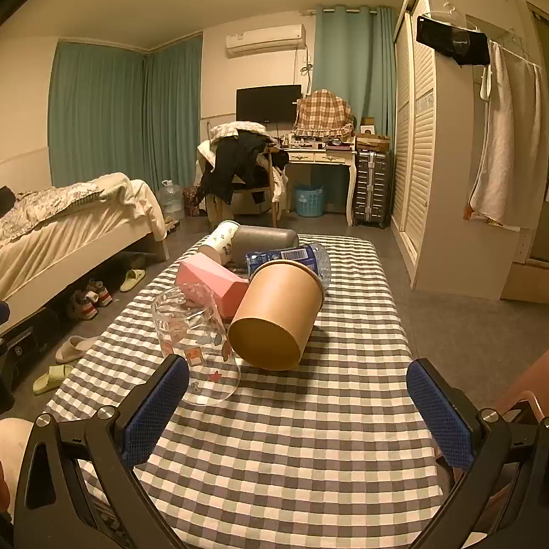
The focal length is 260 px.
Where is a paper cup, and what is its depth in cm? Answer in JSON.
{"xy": [269, 331], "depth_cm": 22.2}
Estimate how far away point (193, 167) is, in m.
2.96
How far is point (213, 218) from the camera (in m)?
2.10
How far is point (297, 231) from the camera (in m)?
2.26
